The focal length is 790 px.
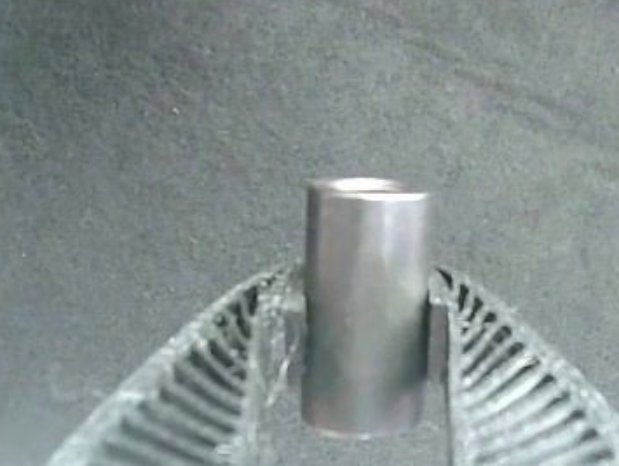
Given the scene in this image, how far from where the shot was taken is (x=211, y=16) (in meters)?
0.241

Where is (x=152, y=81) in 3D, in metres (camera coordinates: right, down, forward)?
(-0.046, -0.045, 0.236)

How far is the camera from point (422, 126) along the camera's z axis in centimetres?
25.6

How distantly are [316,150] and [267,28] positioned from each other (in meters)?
0.041

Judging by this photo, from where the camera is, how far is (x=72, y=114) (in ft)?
0.754

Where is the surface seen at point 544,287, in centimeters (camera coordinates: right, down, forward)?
(7.9, 1.8, 26.2)

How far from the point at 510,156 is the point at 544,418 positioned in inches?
6.96

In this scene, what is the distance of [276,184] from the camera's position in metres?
0.243

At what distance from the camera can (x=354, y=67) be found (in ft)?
0.825

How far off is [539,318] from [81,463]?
0.641 feet

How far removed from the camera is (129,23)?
23.6cm

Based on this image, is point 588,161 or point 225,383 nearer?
point 225,383

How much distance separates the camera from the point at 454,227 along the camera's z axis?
0.839ft

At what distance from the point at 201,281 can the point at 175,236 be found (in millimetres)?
15

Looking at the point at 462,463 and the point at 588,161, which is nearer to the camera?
the point at 462,463

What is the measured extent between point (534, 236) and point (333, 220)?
6.28 inches

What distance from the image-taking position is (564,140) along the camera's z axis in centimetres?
26.8

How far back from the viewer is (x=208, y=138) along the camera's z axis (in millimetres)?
239

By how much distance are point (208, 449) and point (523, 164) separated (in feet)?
0.634

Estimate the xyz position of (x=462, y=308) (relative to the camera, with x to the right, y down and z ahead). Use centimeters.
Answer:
(2.4, 1.2, 12.1)
